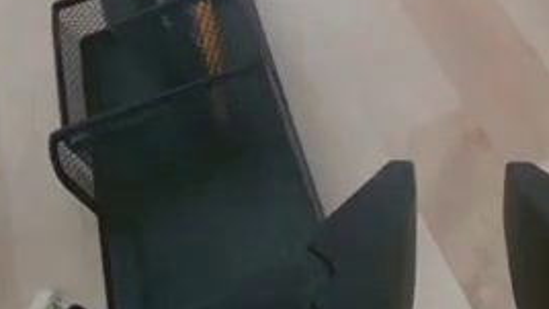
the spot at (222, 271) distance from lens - 324 millimetres.
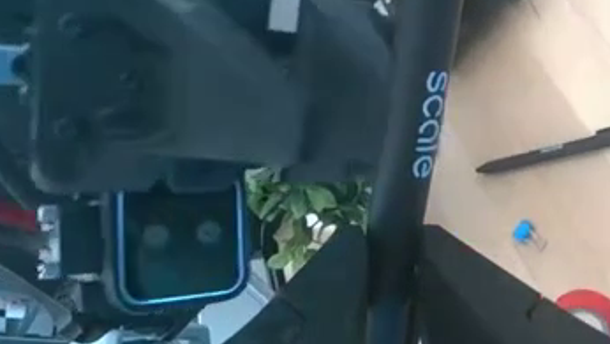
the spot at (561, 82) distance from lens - 426 millimetres.
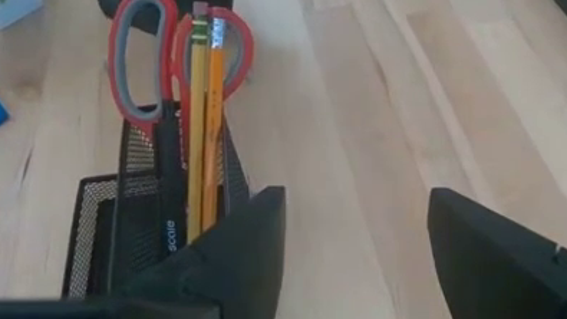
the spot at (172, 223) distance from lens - 260 millimetres.
